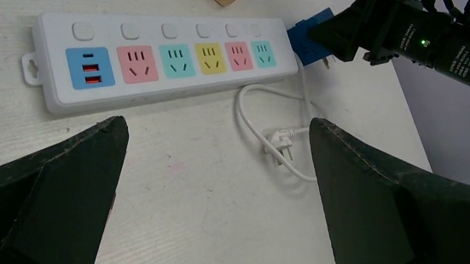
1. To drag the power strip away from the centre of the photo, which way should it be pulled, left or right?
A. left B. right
A
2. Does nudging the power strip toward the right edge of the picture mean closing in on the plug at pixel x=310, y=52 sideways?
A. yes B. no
A
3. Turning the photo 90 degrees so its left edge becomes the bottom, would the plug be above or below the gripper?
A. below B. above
B
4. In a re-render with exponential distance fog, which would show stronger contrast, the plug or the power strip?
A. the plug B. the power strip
B
